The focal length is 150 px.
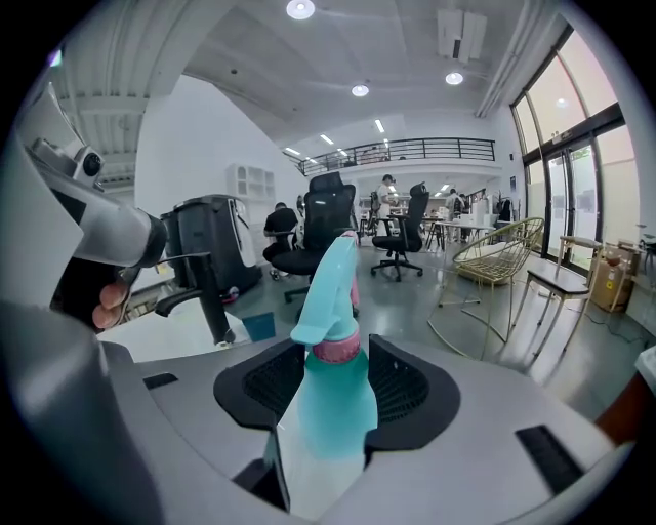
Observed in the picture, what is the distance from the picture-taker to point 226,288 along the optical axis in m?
1.223

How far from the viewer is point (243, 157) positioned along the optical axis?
7.432ft

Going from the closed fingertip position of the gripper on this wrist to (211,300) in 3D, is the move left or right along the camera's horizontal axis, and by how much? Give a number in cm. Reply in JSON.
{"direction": "left", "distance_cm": 19.3}

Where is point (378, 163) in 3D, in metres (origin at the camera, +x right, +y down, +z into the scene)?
(1.452, -3.065, 4.305)

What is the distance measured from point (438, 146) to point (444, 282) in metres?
4.799

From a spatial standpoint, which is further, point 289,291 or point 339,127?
point 339,127

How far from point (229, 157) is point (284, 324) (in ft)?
9.105

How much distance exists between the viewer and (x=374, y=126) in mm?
4685

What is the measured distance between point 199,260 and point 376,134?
7.317 metres

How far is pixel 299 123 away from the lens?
467.5 centimetres

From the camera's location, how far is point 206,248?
1.099 metres

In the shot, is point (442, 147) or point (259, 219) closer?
point (259, 219)

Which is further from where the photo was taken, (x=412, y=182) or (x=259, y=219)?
(x=412, y=182)

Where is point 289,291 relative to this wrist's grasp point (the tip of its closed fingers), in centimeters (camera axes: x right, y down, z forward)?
(-37.5, 22.2, 122.4)

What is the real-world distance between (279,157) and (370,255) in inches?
118.73

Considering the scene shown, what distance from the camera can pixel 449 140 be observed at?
3341mm

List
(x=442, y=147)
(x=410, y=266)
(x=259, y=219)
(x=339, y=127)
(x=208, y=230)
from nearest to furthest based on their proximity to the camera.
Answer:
(x=208, y=230) → (x=410, y=266) → (x=259, y=219) → (x=442, y=147) → (x=339, y=127)

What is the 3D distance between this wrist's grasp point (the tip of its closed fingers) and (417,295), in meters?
1.404

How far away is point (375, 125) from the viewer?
4.624 meters

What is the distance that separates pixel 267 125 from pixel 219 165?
15.204 ft

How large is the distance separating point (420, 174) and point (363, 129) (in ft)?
9.872

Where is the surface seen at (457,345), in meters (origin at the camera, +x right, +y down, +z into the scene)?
(0.704, 0.475, 0.667)

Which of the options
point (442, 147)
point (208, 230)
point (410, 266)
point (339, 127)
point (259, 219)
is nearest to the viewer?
point (208, 230)

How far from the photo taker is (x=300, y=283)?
5.487 feet

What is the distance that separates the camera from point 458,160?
3243 mm

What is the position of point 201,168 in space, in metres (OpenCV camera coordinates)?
(-1.903, -1.338, 1.645)

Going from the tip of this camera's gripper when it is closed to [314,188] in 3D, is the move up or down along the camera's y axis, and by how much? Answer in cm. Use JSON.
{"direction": "up", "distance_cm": 67.3}
